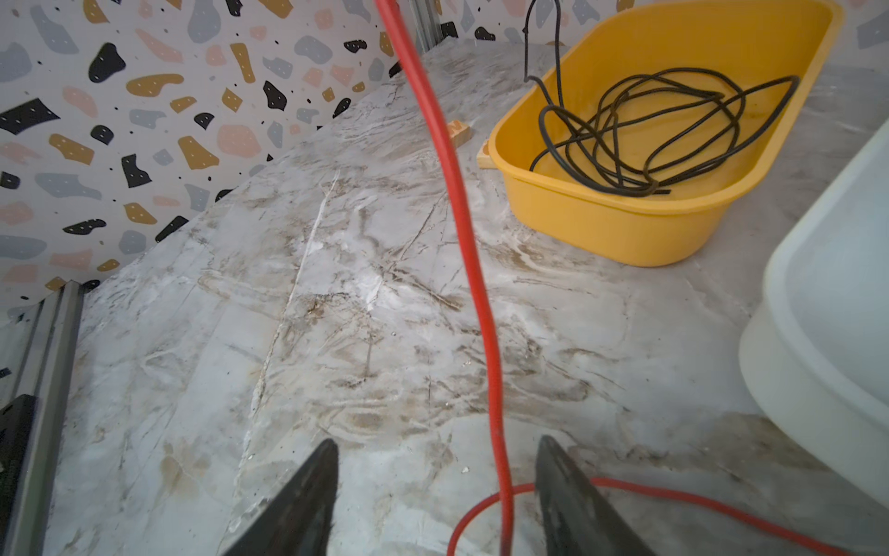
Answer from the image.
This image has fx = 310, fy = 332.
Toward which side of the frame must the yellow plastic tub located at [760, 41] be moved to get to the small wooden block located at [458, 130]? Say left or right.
left
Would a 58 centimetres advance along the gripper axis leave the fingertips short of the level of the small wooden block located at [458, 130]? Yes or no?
no
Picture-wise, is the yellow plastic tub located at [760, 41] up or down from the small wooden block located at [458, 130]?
up
